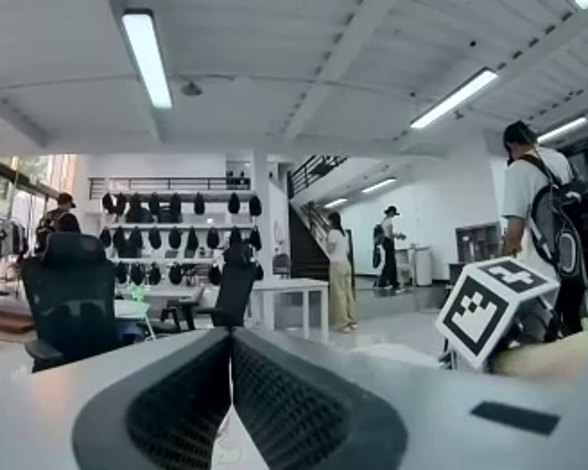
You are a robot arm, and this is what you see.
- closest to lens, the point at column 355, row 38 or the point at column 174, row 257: the point at column 355, row 38
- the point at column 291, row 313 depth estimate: 4.1 m
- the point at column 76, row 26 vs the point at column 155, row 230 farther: the point at column 155, row 230
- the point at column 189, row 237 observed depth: 3.1 m
